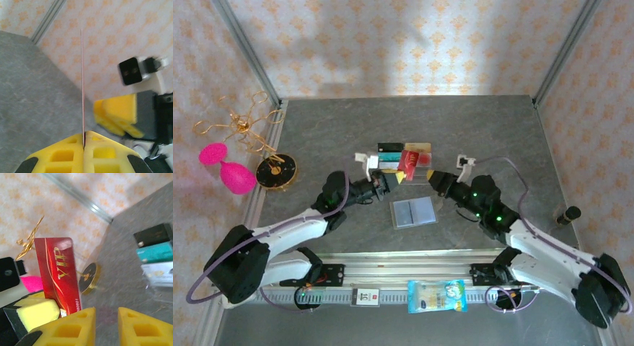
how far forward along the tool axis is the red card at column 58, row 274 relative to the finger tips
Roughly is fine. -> About 48 mm.
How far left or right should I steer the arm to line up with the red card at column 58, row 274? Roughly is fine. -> Left 44 mm.
